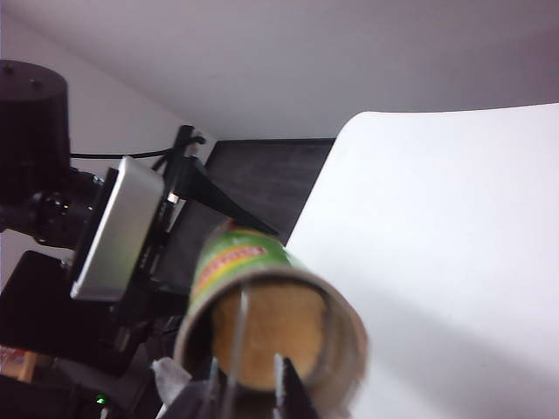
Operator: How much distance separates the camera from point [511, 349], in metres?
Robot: 0.332 m.
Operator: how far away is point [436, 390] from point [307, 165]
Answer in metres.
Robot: About 1.864 m, straight-line.
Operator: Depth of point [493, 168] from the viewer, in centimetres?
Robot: Depth: 42.6 cm.
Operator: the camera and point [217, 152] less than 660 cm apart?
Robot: Yes
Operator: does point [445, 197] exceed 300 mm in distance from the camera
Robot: Yes
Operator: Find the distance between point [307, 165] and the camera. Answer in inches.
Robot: About 86.1 in from the camera.
